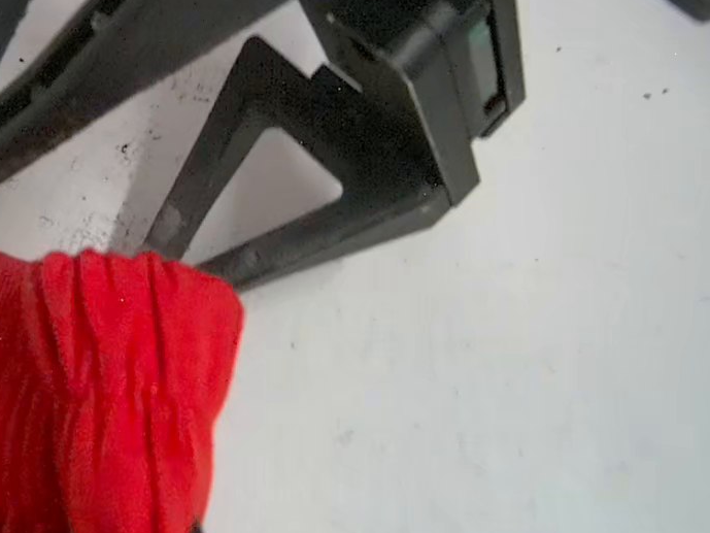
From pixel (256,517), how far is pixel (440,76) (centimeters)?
The direct distance between pixel (256,517) and pixel (440,76) works out to 10.9 cm.
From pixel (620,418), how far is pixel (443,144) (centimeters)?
The direct distance between pixel (620,418) and pixel (443,144) works out to 9.6 cm.
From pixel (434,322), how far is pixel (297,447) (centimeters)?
The direct distance between pixel (434,322) and pixel (297,447) works out to 5.5 cm.
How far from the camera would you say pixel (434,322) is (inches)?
Measured from the camera, pixel (434,322) is 8.7 in away.
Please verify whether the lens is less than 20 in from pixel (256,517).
yes
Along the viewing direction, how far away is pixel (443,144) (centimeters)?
The camera is separated from pixel (443,144) by 15.1 cm.
